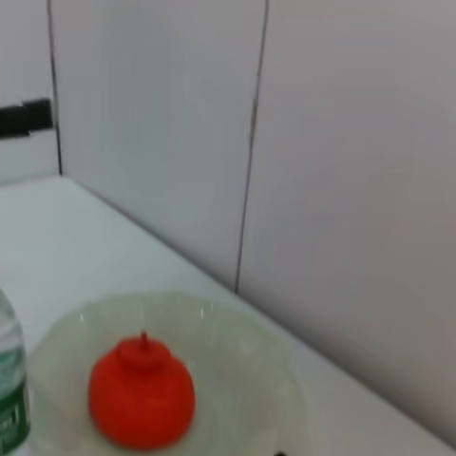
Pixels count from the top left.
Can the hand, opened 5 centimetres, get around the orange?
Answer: no
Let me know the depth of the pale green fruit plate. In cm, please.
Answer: 49.0
